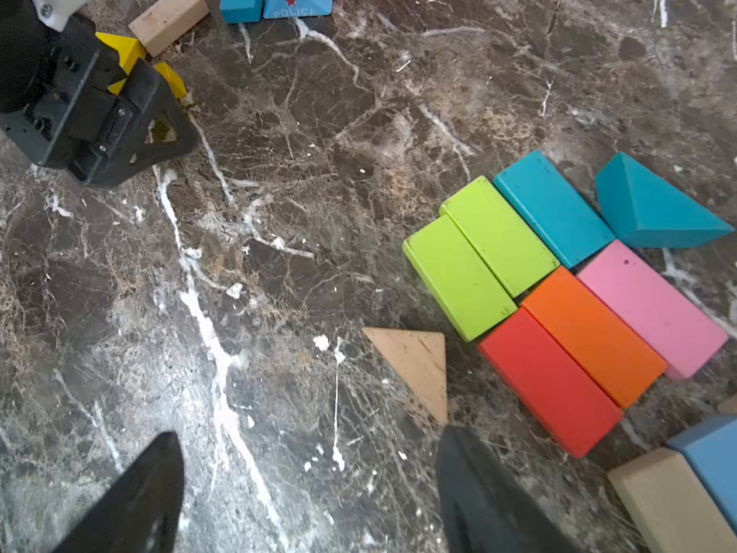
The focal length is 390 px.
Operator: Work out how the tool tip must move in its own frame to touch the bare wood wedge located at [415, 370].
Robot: 0.049 m to the right, then 0.055 m down, then 0.079 m forward.
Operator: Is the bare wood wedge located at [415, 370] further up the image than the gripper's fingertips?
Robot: Yes.
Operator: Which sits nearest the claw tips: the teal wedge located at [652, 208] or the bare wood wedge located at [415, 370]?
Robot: The bare wood wedge.
